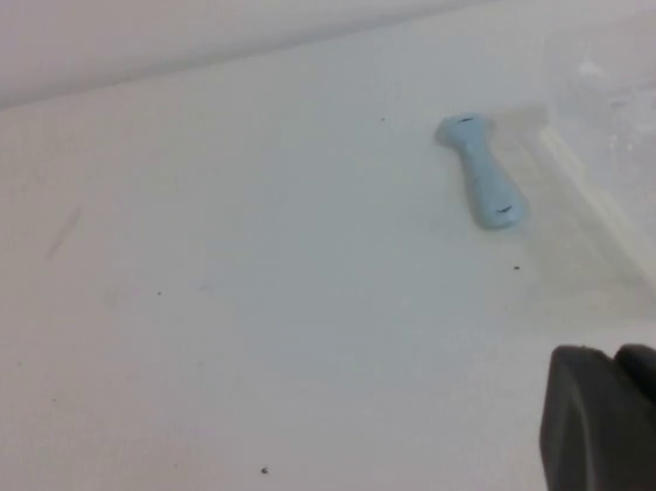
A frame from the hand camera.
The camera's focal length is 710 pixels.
The depth of the spot at pixel column 338, row 244 exceeds that of the spot at pixel column 655, row 421 by 370 mm.
The fork handle at column 481, row 177 appears at a camera distance of 474 mm.
Out of the spot at pixel column 269, row 123 and the spot at pixel column 142, row 20, closest to the camera is the spot at pixel column 269, row 123.
